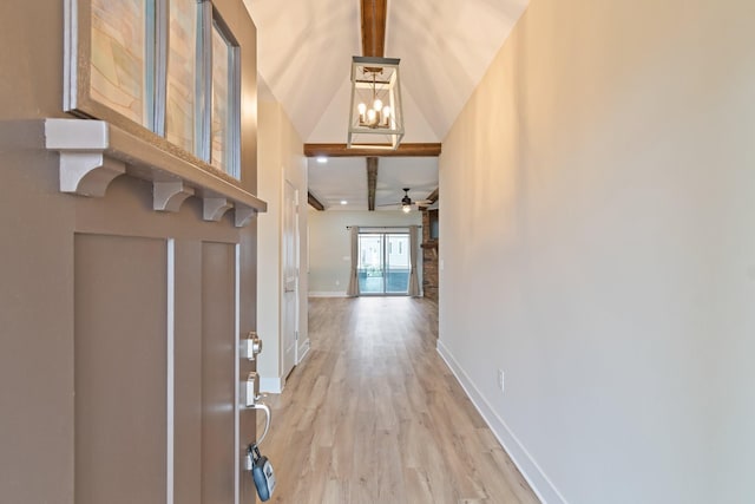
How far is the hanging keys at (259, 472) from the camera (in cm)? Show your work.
Opposite edges: (255, 442), (268, 500)
True size ≈ 16.9 cm
Size in the image = √((268 − 255)² + (500 − 442)²) = 59 px
Focal length ≈ 400 px
Depth = focal length × true size ÷ size in the image = 400 × 16.9 ÷ 59 = 114.6 cm
